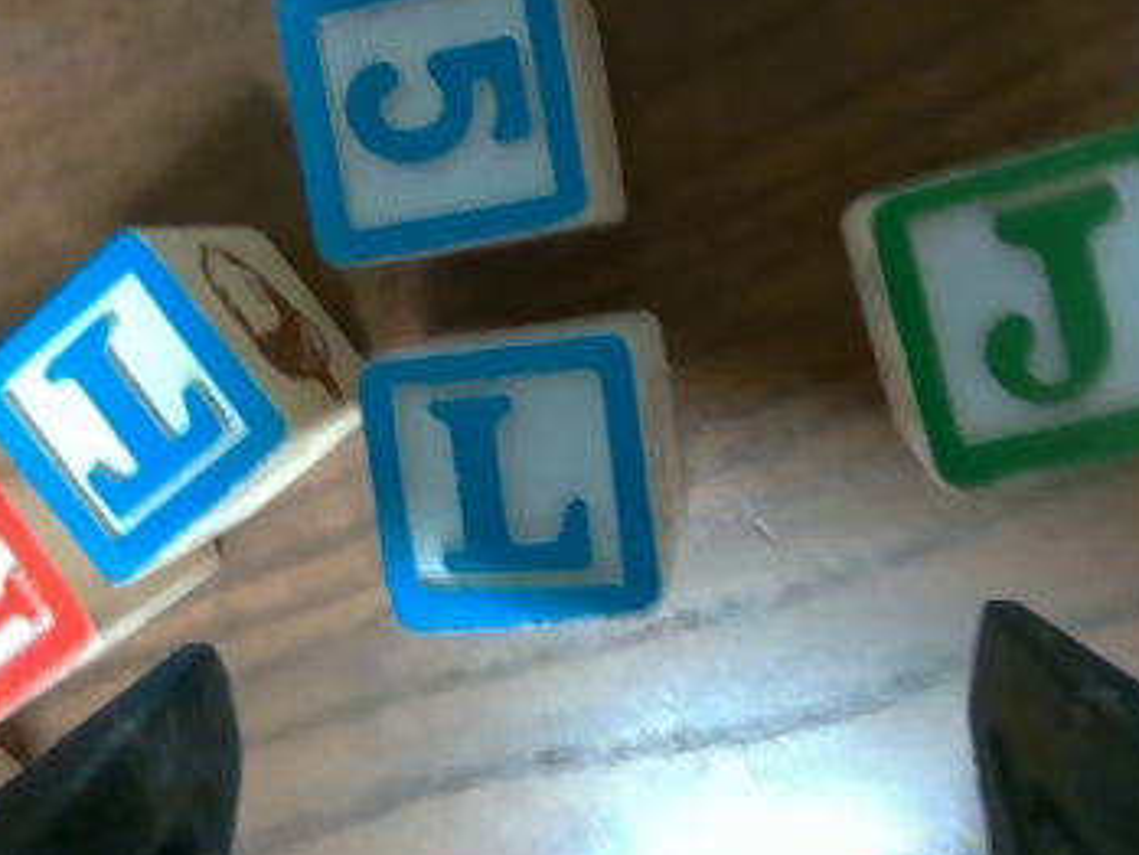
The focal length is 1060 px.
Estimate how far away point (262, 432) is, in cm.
11.5
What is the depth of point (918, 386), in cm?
10.3
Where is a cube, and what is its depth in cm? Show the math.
Position in the image: (523, 442)
Edge pixels: (508, 336), (544, 620)
Size in the image = √((544 − 508)² + (620 − 336)²) = 286 px
Actual size ≈ 3.0 cm
Distance from the camera = focal length × actual size ÷ size in the image = 1060 × 3.0 ÷ 286 = 11.1 cm
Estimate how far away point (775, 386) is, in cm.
13.6
